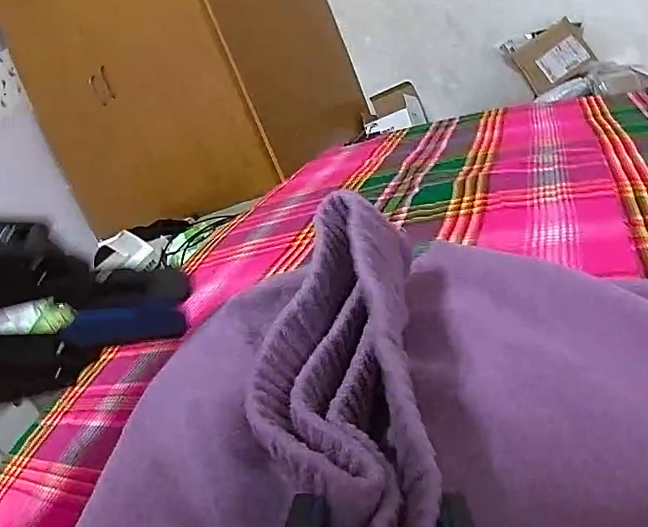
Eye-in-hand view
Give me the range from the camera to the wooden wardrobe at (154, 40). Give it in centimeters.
113.5cm
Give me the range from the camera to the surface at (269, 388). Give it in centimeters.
15.9cm
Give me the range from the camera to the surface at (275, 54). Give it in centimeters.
123.1cm
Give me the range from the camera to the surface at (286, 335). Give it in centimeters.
17.1cm
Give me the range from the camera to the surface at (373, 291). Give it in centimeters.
16.9cm
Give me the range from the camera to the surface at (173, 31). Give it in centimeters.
110.4cm
